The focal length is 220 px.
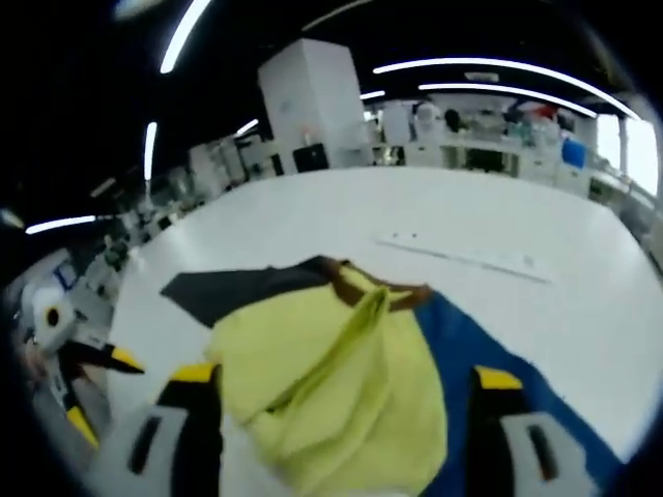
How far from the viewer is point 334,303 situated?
0.261m

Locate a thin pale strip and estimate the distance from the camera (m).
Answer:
[461,256], 0.288 m

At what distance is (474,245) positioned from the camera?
0.302 m

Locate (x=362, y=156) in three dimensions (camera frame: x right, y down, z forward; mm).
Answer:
(284, -1503, 2688)

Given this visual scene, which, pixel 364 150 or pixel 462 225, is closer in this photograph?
pixel 462 225

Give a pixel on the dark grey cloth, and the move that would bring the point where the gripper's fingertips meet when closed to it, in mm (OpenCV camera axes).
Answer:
(233,289), offset (-194, -17, 208)

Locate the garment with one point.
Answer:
(342, 404)

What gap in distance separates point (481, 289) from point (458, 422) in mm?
168

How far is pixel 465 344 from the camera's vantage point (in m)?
0.174

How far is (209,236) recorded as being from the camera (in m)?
0.648

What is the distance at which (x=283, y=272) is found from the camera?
0.339 metres

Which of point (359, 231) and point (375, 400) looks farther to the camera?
point (359, 231)

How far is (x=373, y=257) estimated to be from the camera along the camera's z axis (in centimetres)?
33.5

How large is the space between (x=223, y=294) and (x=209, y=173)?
6026 mm

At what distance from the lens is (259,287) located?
0.321 meters

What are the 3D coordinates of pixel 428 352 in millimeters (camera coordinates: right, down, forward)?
(81, 79, 179)

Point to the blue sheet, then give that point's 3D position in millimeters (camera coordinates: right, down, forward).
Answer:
(487, 352), at (137, 81, 159)

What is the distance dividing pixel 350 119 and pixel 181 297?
3.017m

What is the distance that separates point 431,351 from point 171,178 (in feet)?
20.344

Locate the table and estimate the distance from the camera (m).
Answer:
(342, 211), 0.526 m

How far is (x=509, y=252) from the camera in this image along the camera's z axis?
26.9cm

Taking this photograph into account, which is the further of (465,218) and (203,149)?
(203,149)
